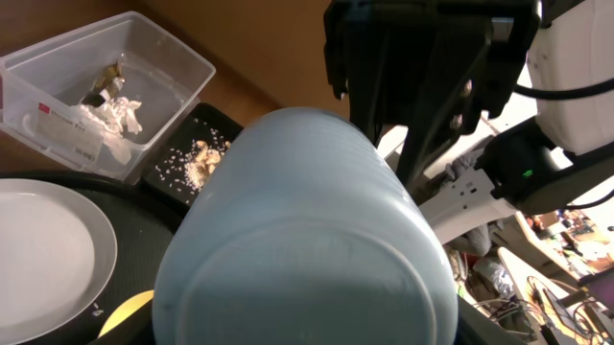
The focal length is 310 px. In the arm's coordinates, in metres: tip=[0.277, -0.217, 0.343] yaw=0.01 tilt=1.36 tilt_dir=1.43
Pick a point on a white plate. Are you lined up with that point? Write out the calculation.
White plate: at (59, 242)
Going straight down, the gripper lands at: (304, 283)
Offset right in the picture ≈ -0.114 m
Offset up in the picture ≈ 0.173 m
Picture right, in the arm's axes = (cos(yaw), sin(yaw)) = (cos(0.01), sin(0.01)) = (1.000, 0.010)
Picture up, in the arm's axes = (-sin(yaw), cos(yaw)) = (-0.010, 1.000)
Move = offset right * picture right + offset up * picture up = -0.114 * (1.000, 0.010) + 0.173 * (-0.010, 1.000) = (-0.116, 0.172) m
New position = tip + move = (0.277, -0.217) + (-0.116, 0.172) = (0.161, -0.045) m
Length of the move = sqrt((-0.116)^2 + 0.172^2) = 0.207 m
Lined up (within 0.02 m)? 0.207 >= 0.02, so no
